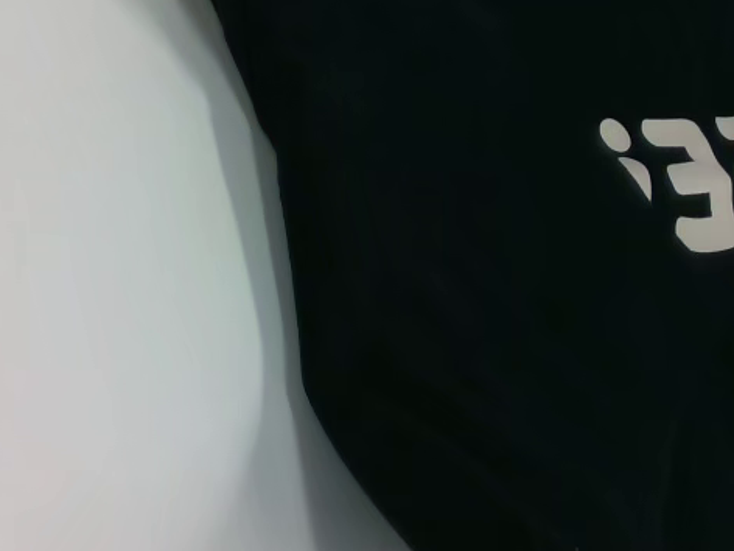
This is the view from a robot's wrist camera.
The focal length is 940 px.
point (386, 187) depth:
257 millimetres.
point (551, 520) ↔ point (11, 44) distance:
178 millimetres.
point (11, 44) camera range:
234 millimetres.
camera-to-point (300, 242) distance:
246 millimetres.
